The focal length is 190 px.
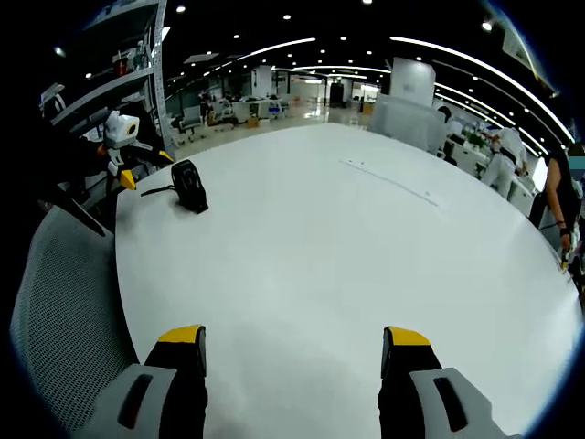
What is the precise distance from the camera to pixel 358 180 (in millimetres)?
415

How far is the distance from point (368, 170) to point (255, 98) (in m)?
4.92

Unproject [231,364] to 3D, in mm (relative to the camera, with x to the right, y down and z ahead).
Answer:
(-60, 124, 147)

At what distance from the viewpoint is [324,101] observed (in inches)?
186.81

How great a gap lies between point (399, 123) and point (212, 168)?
41.31 inches

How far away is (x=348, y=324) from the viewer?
0.18 m

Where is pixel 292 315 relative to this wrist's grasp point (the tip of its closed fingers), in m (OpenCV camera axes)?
(-0.007, 0.024, 0.064)

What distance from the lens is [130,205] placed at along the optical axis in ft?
1.19

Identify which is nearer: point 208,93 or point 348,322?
point 348,322

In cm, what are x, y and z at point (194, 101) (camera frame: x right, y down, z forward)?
(-274.6, -358.8, 384.0)

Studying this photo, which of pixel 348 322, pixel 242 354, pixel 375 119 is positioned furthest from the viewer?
pixel 375 119

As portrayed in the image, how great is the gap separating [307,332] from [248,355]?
6.3 cm

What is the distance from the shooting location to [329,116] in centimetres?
428.3

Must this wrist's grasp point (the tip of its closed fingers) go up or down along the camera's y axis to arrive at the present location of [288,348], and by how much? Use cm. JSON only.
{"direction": "down", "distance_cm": 4.9}

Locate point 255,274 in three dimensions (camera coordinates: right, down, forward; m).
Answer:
(-0.048, 0.050, 0.228)

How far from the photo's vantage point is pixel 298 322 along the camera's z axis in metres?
0.18

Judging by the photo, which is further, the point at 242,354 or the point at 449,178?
the point at 449,178

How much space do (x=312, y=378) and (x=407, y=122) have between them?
1.23 meters

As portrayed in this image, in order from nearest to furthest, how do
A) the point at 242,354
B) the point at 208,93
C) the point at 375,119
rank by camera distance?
1. the point at 242,354
2. the point at 375,119
3. the point at 208,93

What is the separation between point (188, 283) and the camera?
0.21 meters

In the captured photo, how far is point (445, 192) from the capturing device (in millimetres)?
414

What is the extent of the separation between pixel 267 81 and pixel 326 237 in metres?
6.04

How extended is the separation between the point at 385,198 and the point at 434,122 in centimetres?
88.5

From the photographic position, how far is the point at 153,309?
17.9cm

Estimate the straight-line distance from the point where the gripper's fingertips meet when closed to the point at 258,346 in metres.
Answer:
0.07

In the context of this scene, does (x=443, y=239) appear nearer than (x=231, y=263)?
No

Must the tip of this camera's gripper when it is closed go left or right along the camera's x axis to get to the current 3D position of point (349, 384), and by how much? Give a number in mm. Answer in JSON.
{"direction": "right", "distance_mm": 46}
